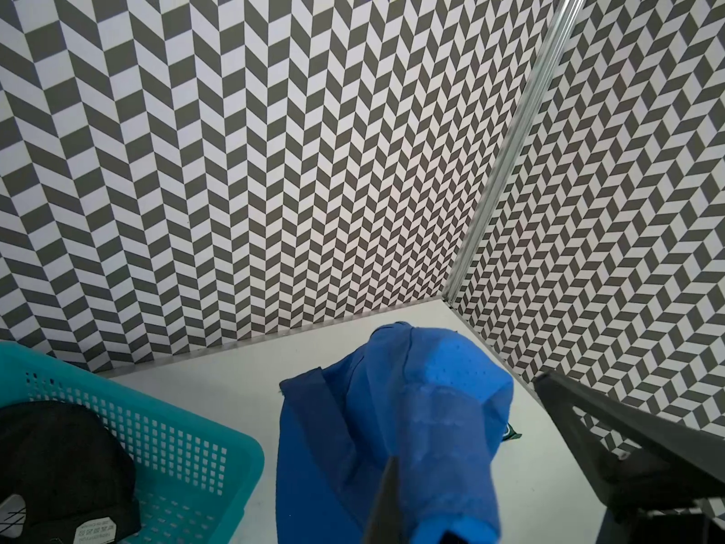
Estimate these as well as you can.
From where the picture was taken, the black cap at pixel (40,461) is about 33 centimeters away.
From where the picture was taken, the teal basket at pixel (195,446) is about 36 centimeters away.
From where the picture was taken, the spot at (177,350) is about 56 centimeters away.
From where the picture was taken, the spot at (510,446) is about 54 centimeters away.
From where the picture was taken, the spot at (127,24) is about 32 centimeters away.
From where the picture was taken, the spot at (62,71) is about 33 centimeters away.
